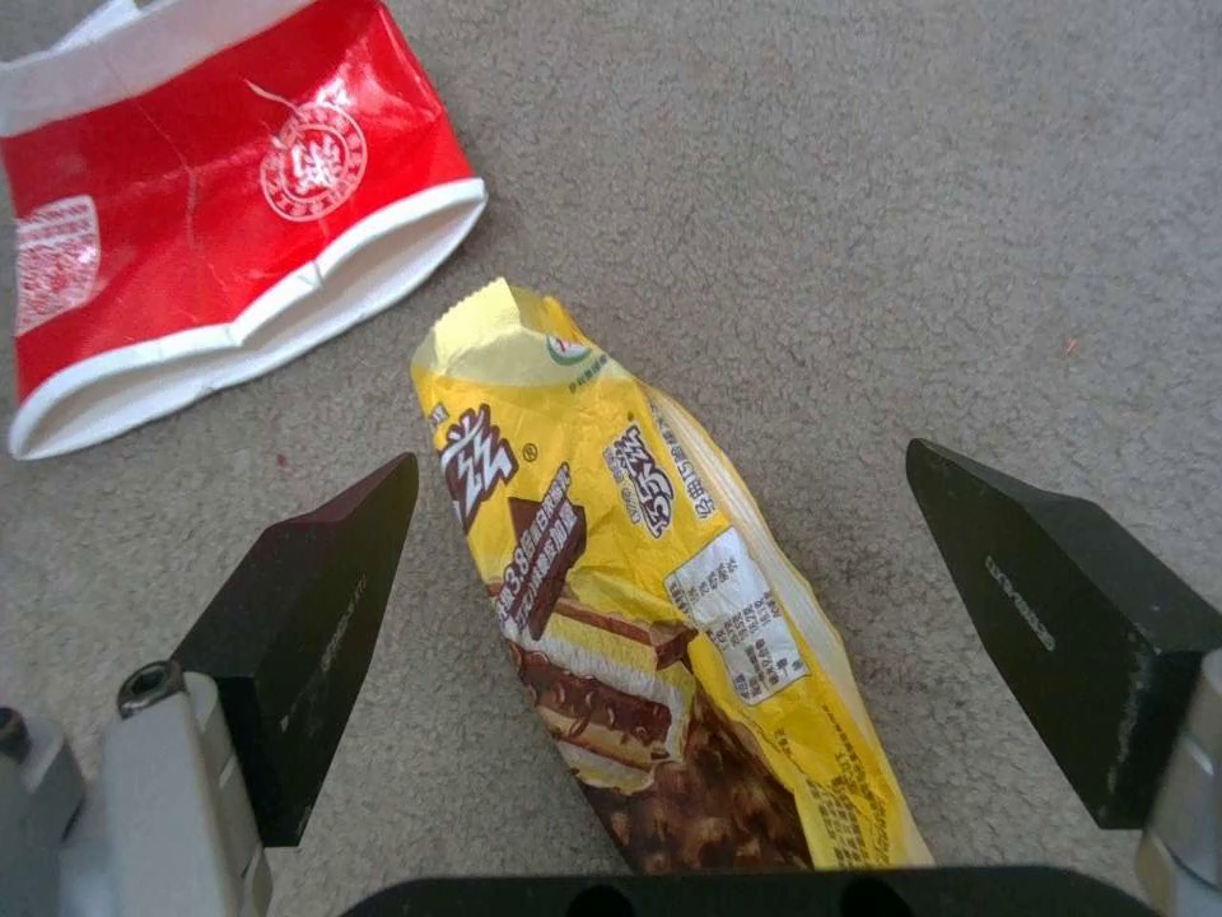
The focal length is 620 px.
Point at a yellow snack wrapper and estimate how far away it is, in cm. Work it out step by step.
Position in the image: (635, 600)
Endpoints: (522, 680), (772, 537)
Size in pixels = sqrt((772 - 522)^2 + (680 - 537)^2) = 288 px
Real size: about 7.2 cm
Depth = focal length * real size / size in pixels = 620 * 7.2 / 288 = 15.5 cm
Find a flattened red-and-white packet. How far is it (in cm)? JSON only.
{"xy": [217, 228], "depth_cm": 21.4}
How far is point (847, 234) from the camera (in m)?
0.21
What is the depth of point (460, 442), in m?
0.18
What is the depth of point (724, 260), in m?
0.21
